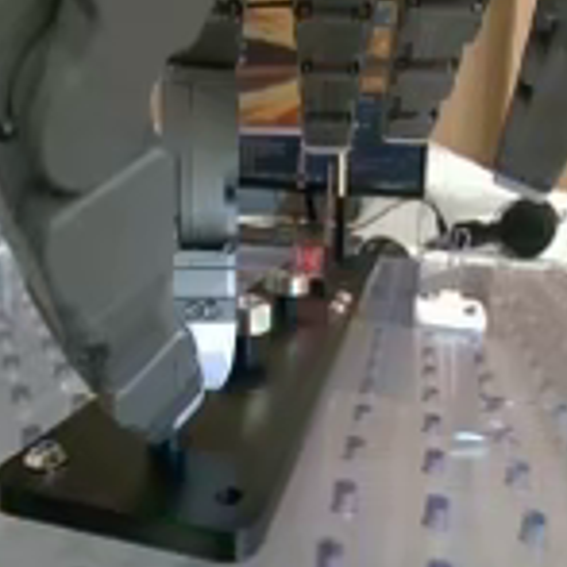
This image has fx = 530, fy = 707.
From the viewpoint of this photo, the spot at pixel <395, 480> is 14.9 cm away.
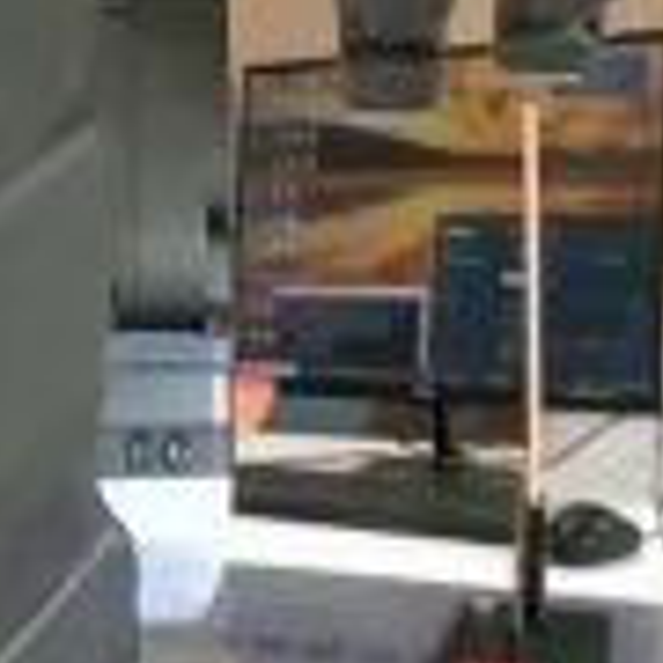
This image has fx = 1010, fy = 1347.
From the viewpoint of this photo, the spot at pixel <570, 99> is 117.6 cm away.
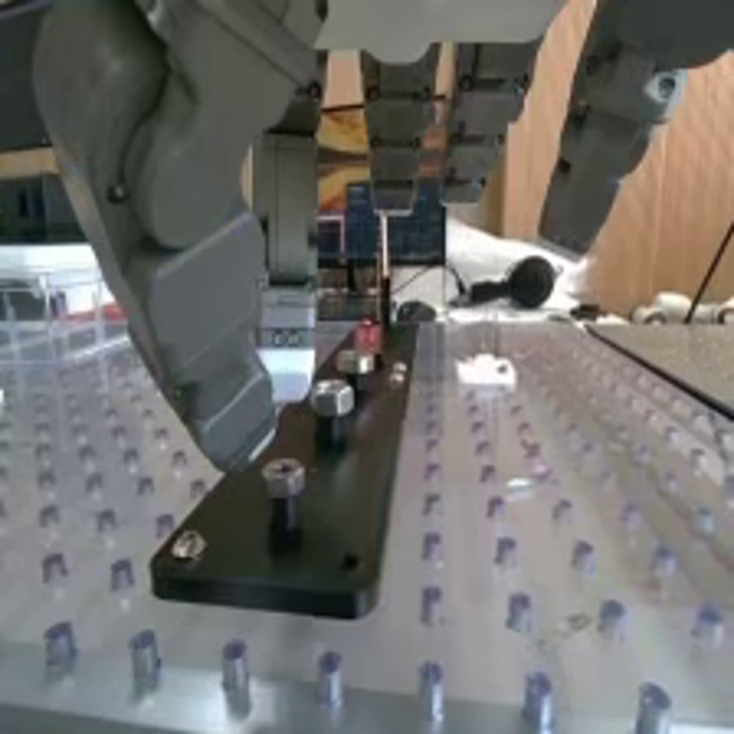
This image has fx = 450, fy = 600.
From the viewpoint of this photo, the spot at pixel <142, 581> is 13.9 cm away.
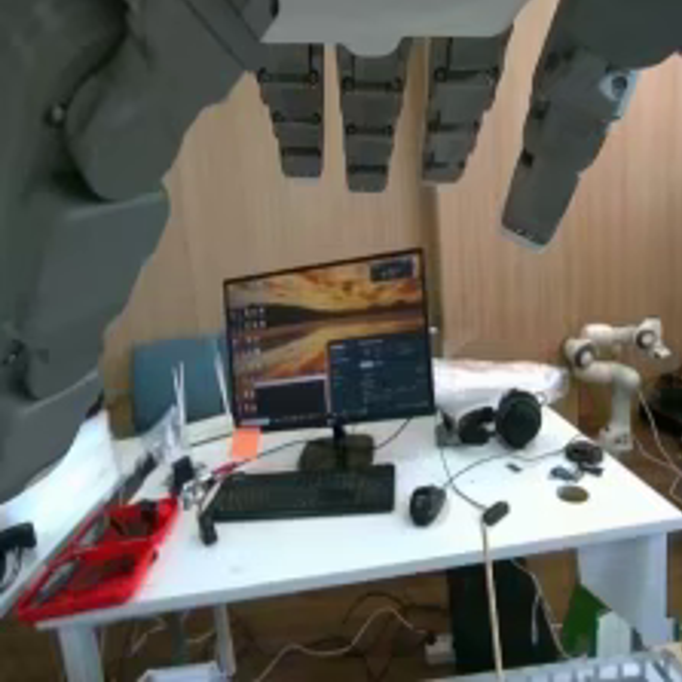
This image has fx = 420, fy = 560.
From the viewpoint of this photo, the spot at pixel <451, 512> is 86.5 cm away.
